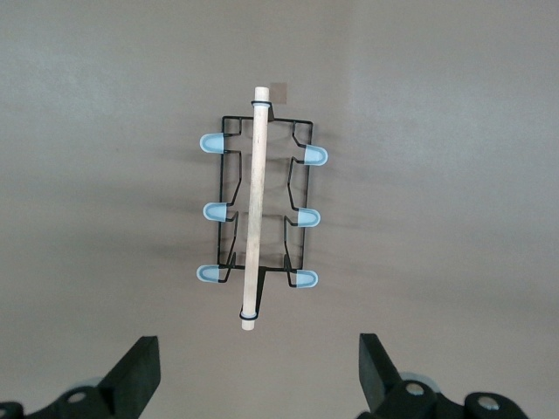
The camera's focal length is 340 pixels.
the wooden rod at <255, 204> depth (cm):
33.8
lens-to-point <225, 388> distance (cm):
57.1
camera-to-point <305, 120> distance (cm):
49.3
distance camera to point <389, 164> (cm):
50.3
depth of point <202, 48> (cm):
47.7
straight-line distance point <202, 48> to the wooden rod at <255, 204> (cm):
27.9
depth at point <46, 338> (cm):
55.6
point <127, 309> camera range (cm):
54.6
